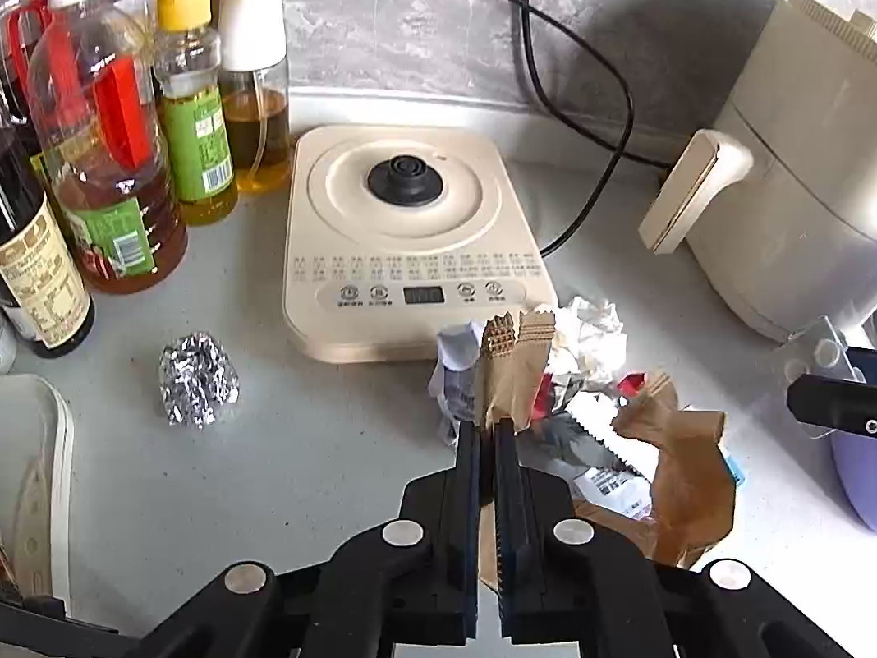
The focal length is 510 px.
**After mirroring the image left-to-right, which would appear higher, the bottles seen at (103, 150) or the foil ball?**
The bottles.

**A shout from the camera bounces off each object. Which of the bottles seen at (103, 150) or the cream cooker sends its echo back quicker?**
The bottles.

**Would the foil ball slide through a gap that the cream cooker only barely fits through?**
Yes.

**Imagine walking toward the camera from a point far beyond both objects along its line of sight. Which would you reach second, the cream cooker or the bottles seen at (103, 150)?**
The bottles.

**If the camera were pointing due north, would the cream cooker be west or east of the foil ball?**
East.

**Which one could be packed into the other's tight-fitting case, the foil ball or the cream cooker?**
The foil ball.

